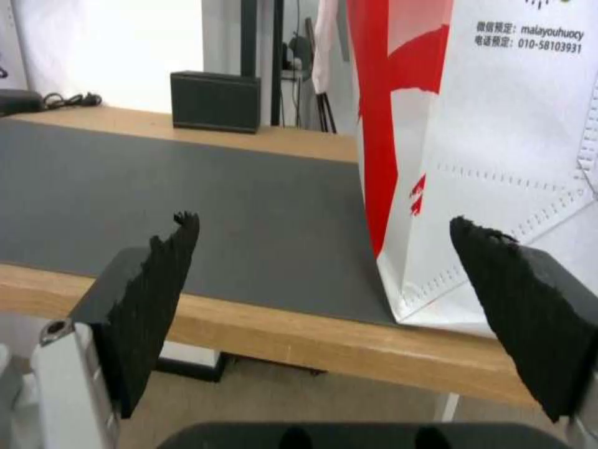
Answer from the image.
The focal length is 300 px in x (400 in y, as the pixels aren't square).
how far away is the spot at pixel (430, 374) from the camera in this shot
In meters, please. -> That's 0.233 m.
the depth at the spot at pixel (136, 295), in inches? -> About 3.4 in from the camera.
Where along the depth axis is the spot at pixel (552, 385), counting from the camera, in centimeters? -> It's about 8.1 cm away.
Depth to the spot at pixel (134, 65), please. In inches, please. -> 34.3 in or so.
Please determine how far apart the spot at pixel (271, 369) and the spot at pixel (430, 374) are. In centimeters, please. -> My estimate is 117.0 cm.
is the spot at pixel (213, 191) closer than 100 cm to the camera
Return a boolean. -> true
